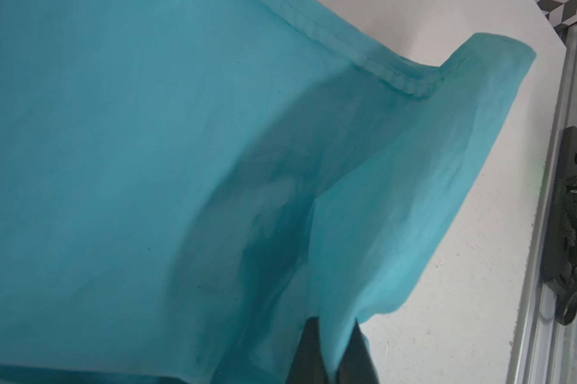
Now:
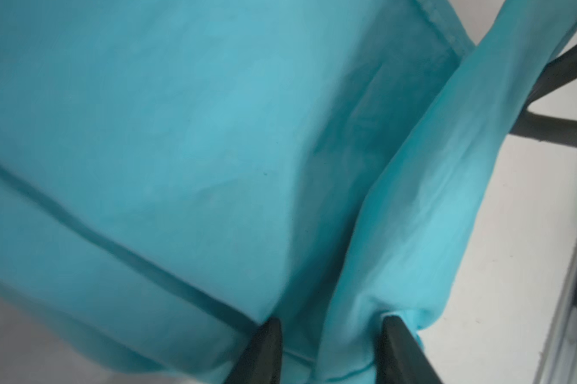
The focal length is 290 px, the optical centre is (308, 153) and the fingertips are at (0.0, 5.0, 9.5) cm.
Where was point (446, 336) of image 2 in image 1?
[395, 358]
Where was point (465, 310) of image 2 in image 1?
[415, 324]
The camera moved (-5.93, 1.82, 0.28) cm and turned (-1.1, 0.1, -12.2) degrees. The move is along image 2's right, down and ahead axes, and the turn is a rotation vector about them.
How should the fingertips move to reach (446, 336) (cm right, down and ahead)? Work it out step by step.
Same point in image 1: (395, 358)
Lens distortion: small
Corrected for the turn = (395, 358) rotated by (1.1, -0.1, 12.2) degrees = (349, 363)
Disparity in x = 349 - 446 = -97 px
Pixels from centre = 349 - 308 = 41 px
Depth = (focal length * move right - pixels from centre * move ahead) / disparity = (290 * (-5.93) - 41 * 0.28) / (-97) = (-1719.7 - 11.48) / (-97) = -1731.18 / (-97) = 17.8 cm
Right of the camera ≈ 8.4 cm
Down from the camera ≈ 10.6 cm
Offset = (right, down, depth) - fingertips = (8.4, 10.6, 17.8) - (0.0, 5.0, 9.5) = (8.4, 5.6, 8.3) cm
Between the fingers? no
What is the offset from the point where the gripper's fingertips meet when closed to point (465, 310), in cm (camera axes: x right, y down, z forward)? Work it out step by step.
Same point in image 1: (415, 324)
Lens distortion: small
Corrected for the turn = (415, 324) rotated by (1.1, -0.1, 12.2) degrees = (376, 335)
Disparity in x = 376 - 465 = -89 px
Pixels from centre = 376 - 308 = 68 px
Depth = (focal length * move right - pixels from centre * move ahead) / disparity = (290 * (-5.93) - 68 * 0.28) / (-89) = (-1719.7 - 19.04) / (-89) = -1738.74 / (-89) = 19.5 cm
Right of the camera ≈ 10.5 cm
Down from the camera ≈ 9.9 cm
Offset = (right, down, depth) - fingertips = (10.5, 9.9, 19.5) - (0.0, 5.0, 9.5) = (10.5, 4.9, 10.0) cm
Between the fingers? no
